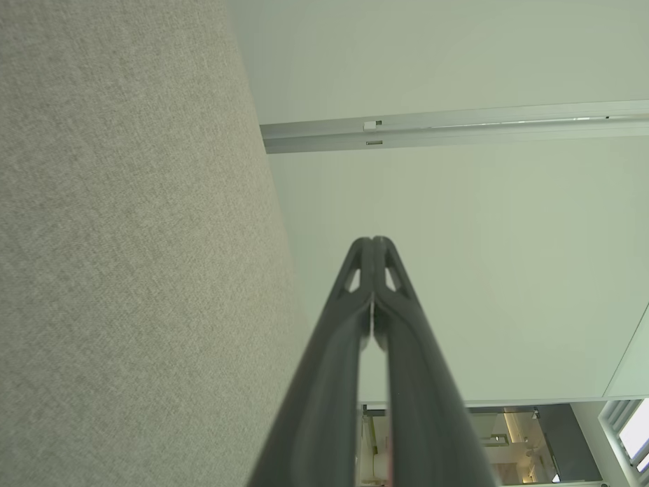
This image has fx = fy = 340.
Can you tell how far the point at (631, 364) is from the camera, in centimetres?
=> 98.7 cm
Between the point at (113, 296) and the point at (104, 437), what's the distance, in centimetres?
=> 6.9 cm
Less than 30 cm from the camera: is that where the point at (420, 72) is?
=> Nope
